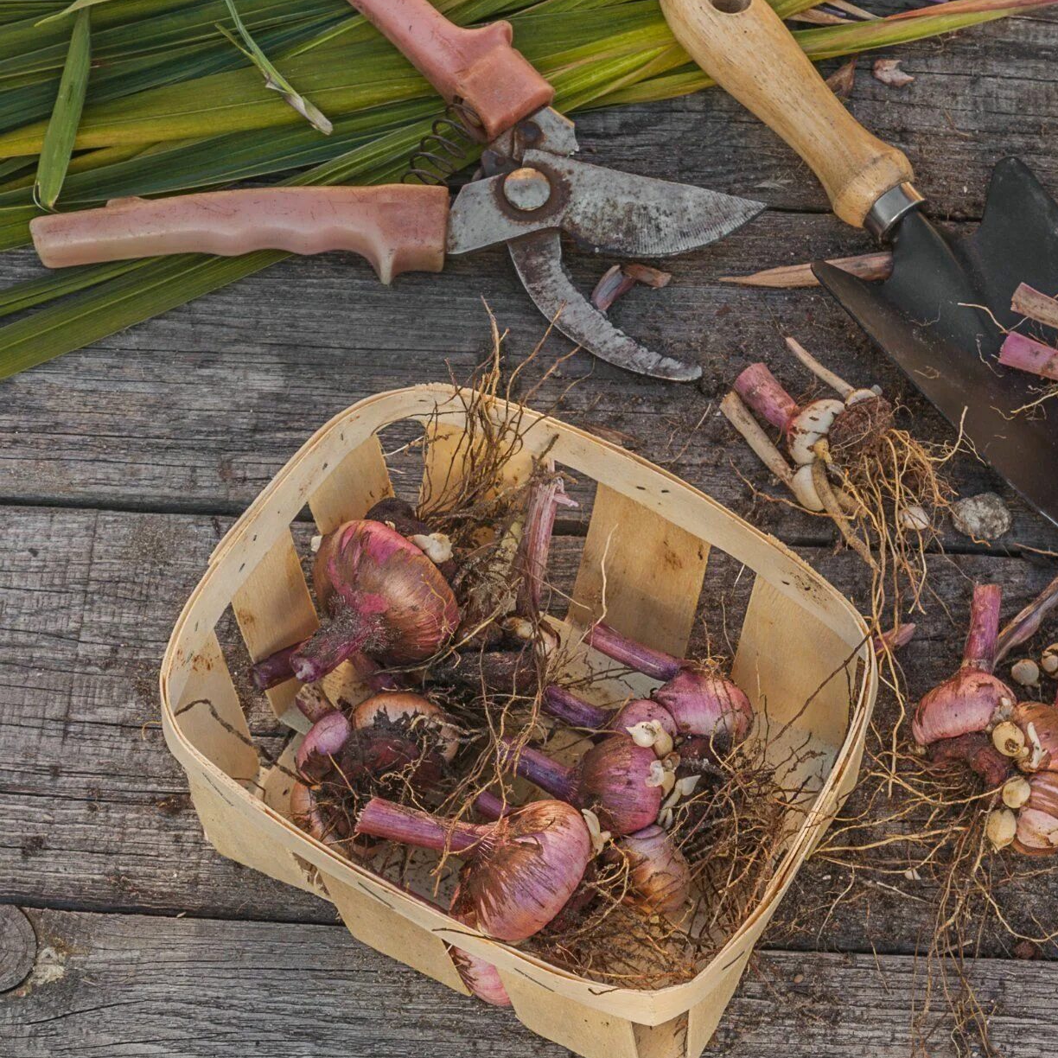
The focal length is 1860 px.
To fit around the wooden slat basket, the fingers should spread 202 mm.
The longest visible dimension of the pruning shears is 220 mm.
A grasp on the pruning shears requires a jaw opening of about 81 mm.
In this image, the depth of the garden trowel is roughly 608 mm.
